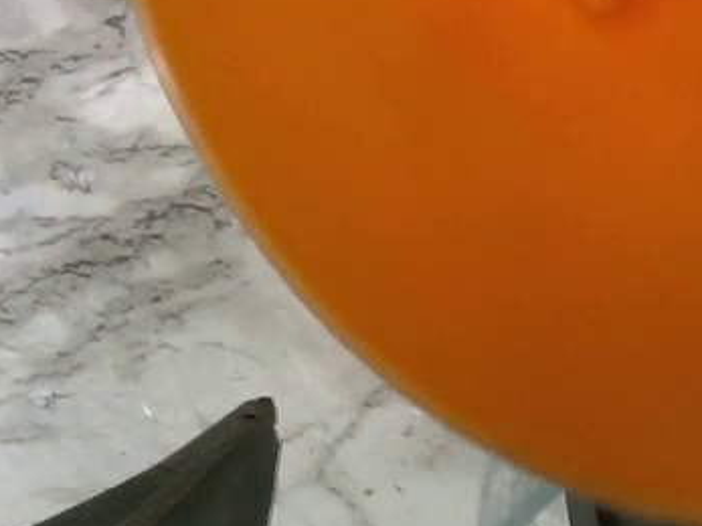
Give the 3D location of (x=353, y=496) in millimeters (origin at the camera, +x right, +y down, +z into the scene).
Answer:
(1, 71, 240)

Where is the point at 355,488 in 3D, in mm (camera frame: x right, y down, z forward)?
(1, 69, 239)

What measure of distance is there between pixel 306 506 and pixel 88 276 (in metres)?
0.093

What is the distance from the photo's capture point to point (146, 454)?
248mm

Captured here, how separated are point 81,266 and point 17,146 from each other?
36 mm

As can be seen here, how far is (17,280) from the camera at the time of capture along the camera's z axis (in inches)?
9.45

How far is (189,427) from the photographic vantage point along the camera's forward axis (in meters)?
0.243

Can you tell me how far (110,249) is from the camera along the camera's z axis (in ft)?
0.764

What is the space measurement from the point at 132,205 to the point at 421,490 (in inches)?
4.60

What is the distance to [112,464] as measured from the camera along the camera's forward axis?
0.251 metres

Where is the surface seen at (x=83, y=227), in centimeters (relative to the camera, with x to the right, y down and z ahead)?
(-7.3, -0.9, 23.2)

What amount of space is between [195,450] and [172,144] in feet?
0.395

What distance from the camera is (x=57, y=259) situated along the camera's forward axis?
23.6 cm

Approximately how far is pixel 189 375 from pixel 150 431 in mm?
23

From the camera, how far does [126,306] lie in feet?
0.775

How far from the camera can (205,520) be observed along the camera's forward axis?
0.104 meters

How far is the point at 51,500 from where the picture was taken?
25.8 centimetres

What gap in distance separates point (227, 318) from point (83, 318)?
4.2cm
